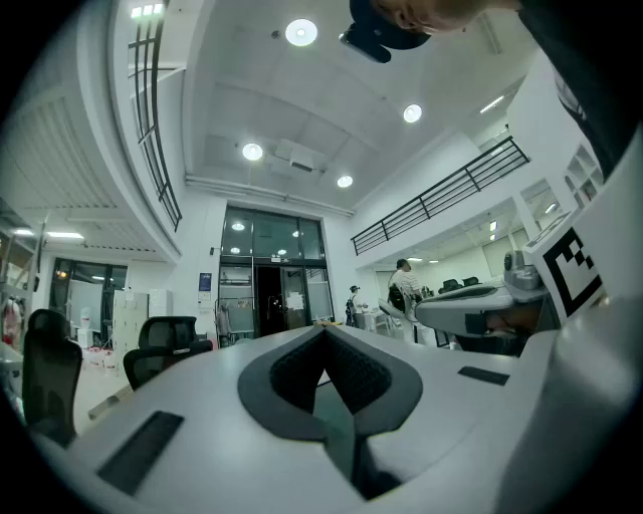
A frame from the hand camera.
Which object, the spot at pixel (186, 284) or the spot at pixel (363, 313), has more distance to the camera? Use a full sentence.

Of the spot at pixel (186, 284) and the spot at pixel (363, 313), the one farther from the camera is the spot at pixel (363, 313).

How far apart are the spot at pixel (215, 265) and the spot at pixel (407, 142) in real space, point to point? No need to be exact. Use a full sentence.

A string stretched from the spot at pixel (215, 265) to the spot at pixel (407, 142) would measure 25 feet.

Is the spot at pixel (215, 265) less than 20 feet from the camera? Write 1 for yes and 0 for no.

1

the camera and the spot at pixel (382, 222) less than 30 feet apart? Write 1 for yes and 0 for no.

1

Say how far the spot at pixel (363, 313) is from the spot at pixel (186, 284). No need to be exact. Use a full sentence.

A string stretched from the spot at pixel (363, 313) to the spot at pixel (186, 284) would measure 16 feet.

